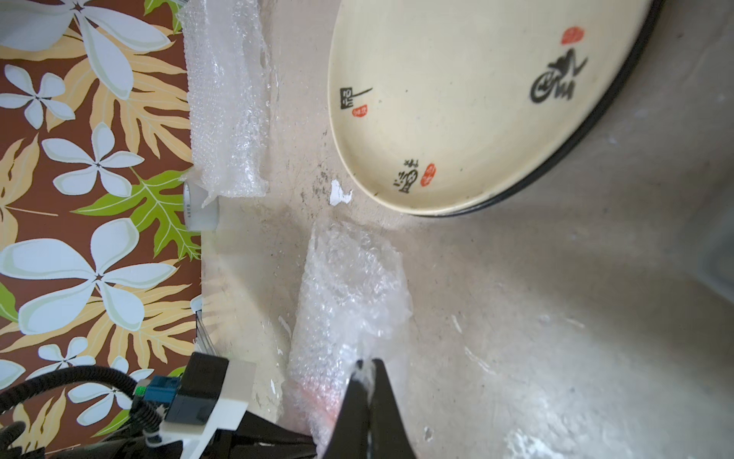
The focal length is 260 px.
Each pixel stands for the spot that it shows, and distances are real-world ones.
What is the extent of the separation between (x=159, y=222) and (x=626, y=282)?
2.664 ft

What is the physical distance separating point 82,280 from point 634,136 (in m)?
0.865

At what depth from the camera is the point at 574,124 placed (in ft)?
0.280

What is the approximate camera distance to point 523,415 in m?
0.120

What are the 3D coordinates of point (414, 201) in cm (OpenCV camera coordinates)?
(2.6, -1.3, 13.5)

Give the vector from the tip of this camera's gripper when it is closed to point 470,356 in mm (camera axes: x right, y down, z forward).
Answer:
(56, 13, 43)

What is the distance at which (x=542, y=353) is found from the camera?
113 mm

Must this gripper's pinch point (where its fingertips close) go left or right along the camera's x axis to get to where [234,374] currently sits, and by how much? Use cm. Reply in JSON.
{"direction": "left", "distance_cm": 9.3}

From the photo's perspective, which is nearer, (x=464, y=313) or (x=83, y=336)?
(x=464, y=313)

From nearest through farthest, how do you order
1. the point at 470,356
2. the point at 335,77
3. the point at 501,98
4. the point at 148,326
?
the point at 501,98
the point at 470,356
the point at 335,77
the point at 148,326

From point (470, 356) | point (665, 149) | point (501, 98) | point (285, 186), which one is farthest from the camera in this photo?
point (285, 186)

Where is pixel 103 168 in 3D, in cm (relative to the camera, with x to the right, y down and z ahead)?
(-56.3, -12.0, 55.4)

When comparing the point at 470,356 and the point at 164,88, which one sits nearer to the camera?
the point at 470,356

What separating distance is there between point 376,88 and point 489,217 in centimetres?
10.2

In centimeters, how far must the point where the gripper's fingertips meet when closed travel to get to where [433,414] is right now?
9.2

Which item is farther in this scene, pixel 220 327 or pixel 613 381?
pixel 220 327

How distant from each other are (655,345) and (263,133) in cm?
35.0

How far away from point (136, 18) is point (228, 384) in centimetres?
74.7

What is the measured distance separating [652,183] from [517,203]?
0.042 meters

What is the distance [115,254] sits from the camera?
591mm

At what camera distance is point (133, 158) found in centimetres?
58.3

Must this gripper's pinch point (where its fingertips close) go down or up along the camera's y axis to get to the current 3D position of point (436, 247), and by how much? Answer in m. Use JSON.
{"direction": "up", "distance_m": 0.041}

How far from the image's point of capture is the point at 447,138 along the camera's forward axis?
0.133 meters

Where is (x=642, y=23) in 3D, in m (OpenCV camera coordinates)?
(0.081, -0.055, 0.074)

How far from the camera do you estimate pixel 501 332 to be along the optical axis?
0.411ft

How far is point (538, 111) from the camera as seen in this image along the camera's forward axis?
101mm

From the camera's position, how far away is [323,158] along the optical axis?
0.233 meters
